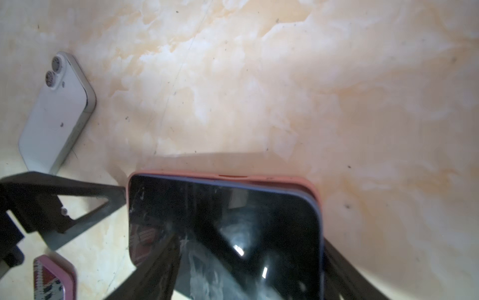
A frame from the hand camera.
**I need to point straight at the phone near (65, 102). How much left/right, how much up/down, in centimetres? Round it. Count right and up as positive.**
(-18, +5)

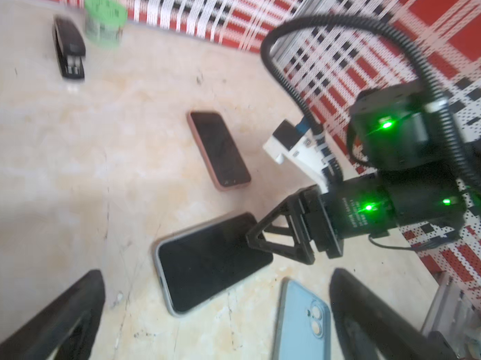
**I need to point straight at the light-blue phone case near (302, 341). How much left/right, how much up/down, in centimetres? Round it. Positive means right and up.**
(+11, -24)

